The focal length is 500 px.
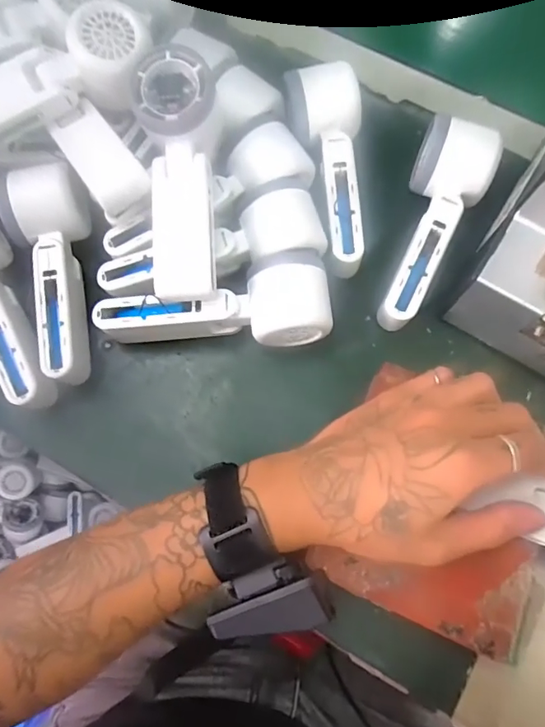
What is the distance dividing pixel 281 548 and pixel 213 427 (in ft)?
0.389

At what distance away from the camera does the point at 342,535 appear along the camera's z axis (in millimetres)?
268

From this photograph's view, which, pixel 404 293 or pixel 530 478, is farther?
pixel 404 293

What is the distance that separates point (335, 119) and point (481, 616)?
0.358 meters

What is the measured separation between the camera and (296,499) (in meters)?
0.273

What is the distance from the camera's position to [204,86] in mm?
328

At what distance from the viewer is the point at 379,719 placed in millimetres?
445

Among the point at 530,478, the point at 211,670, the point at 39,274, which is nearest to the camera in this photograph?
the point at 530,478

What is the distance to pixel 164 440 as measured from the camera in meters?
0.367

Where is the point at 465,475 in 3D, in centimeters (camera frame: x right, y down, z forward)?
(9.8, 5.7, 25.3)

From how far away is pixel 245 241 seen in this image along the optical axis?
36.6cm

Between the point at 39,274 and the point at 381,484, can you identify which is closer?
the point at 381,484

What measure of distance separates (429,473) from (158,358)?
0.218m

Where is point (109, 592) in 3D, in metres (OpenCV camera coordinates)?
(-0.087, 0.122, 0.264)

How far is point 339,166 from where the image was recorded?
1.218ft

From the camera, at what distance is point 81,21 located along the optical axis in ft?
1.100

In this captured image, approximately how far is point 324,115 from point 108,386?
26.4 centimetres

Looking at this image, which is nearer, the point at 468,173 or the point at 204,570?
the point at 204,570

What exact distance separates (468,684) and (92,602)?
9.51 inches

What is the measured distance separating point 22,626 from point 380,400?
0.764ft

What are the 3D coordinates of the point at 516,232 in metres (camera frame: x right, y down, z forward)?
(0.155, -0.083, 0.314)

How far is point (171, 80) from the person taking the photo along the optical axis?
333 mm

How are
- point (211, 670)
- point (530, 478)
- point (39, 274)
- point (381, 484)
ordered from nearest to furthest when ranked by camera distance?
point (381, 484) < point (530, 478) < point (39, 274) < point (211, 670)
